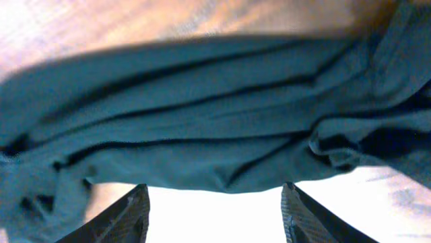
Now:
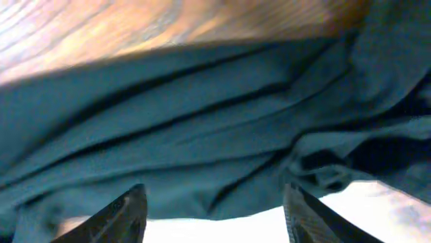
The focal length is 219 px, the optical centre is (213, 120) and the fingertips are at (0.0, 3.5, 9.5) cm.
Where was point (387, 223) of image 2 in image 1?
[385, 205]
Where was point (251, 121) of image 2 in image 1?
[279, 105]
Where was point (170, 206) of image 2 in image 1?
[192, 178]
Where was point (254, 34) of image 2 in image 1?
[287, 29]
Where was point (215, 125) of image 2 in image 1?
[245, 106]
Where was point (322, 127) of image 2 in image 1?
[340, 114]
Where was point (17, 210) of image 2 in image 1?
[57, 169]
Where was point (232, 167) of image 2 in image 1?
[255, 145]
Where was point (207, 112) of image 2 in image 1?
[240, 94]
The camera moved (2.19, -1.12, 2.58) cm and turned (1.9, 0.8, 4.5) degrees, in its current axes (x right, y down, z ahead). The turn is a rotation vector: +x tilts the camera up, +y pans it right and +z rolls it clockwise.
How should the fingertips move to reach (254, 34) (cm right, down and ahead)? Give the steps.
Same point in image 1: (287, 29)
Lens distortion: small
With the camera's turn undone = (287, 29) rotated by (-1.9, -0.8, -4.5) degrees = (276, 32)
Parallax in x = 276 - 254 = 22 px
Pixels from centre = 276 - 213 = 63 px
Depth = (focal length × move right - pixels from centre × move ahead) / parallax = (219 × 2.19 - 63 × 2.58) / 22 = (479.61 - 162.54) / 22 = 317.07 / 22 = 14.4 cm
Right of the camera = (x - centre x) × depth / focal length = (254 - 213) × 14.4 / 219 = 2.7 cm
Down from the camera = (y - centre y) × depth / focal length = (34 - 120) × 14.4 / 219 = -5.7 cm
Offset = (right, down, depth) - fingertips = (2.7, -5.7, 14.4) - (0.0, 3.5, 9.5) = (2.7, -9.2, 4.9) cm
Between the fingers? no
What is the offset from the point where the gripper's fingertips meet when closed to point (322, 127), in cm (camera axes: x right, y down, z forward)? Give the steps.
Same point in image 1: (340, 114)
Lens distortion: small
With the camera's turn undone = (340, 114) rotated by (-1.9, -0.8, -4.5) degrees = (335, 112)
Parallax in y = 112 - 127 = -15 px
Pixels from centre = 112 - 120 = -8 px
Depth = (focal length × move down - pixels from centre × move ahead) / parallax = (219 × (-1.12) - (-8) × 2.58) / (-15) = (-245.28 - (-20.64)) / (-15) = -224.64 / (-15) = 15.0 cm
Right of the camera = (x - centre x) × depth / focal length = (322 - 213) × 15.0 / 219 = 7.5 cm
Down from the camera = (y - centre y) × depth / focal length = (127 - 120) × 15.0 / 219 = 0.5 cm
Offset = (right, down, depth) - fingertips = (7.5, 0.5, 15.0) - (0.0, 3.5, 9.5) = (7.5, -3.0, 5.5) cm
Between the fingers? no
